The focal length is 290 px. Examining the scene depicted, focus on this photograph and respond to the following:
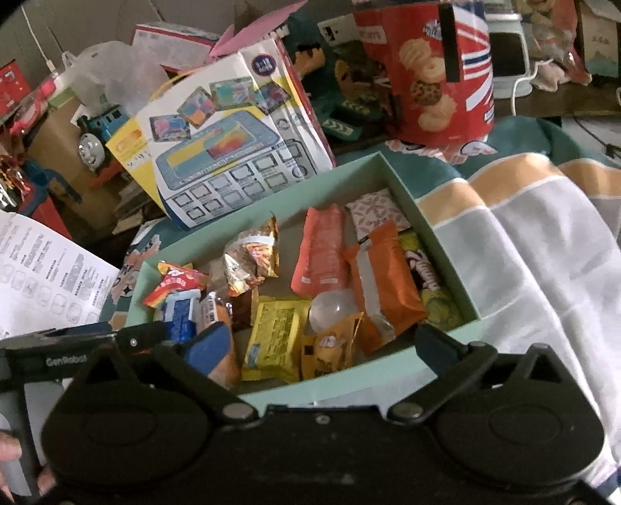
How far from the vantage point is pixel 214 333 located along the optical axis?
0.364 feet

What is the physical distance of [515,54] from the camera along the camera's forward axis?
1.111 ft

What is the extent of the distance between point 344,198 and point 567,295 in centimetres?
29.2

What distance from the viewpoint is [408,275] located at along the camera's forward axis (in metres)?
0.241

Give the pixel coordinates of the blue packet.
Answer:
(181, 319)

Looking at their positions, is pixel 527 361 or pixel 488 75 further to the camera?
pixel 488 75

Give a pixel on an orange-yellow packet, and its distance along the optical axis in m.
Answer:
(330,350), 0.232 m

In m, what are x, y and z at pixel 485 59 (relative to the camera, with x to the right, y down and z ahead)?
(0.220, -0.264, 0.272)

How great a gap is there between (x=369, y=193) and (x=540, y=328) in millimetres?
258

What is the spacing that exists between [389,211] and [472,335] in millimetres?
185

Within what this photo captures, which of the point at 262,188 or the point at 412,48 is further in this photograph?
the point at 262,188

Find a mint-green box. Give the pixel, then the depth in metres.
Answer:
(427, 225), 0.246 metres

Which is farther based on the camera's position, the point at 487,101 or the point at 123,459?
the point at 487,101

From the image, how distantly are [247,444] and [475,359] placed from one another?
0.219 feet

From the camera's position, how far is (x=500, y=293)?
0.230 metres

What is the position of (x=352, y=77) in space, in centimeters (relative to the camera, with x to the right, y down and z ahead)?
(7.4, -42.7, 59.0)

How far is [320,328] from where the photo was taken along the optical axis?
26.8cm

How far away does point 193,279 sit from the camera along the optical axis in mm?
349

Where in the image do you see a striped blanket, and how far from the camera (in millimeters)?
[524,253], 244 millimeters

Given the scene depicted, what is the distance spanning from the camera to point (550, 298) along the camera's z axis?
206 mm

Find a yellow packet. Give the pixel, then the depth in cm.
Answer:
[274,336], 26.9 cm

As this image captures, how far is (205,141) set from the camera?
14.67 inches
